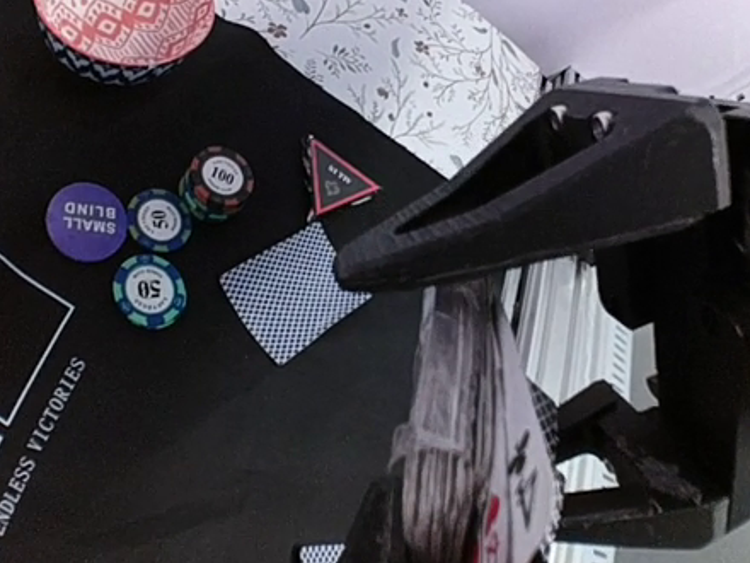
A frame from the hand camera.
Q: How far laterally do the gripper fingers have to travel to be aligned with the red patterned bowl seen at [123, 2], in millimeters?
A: 214 millimeters to the left.
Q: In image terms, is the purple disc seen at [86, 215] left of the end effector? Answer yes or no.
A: Yes
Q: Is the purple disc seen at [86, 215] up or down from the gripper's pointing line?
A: It's down in the gripper's frame.
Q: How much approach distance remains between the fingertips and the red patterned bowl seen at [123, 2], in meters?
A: About 0.301 meters, forward only.
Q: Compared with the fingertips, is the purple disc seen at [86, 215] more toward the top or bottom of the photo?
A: The purple disc seen at [86, 215] is nearer the top of the photo than the fingertips.
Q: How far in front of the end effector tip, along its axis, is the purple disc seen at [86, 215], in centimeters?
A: The purple disc seen at [86, 215]: 18.3 centimeters.
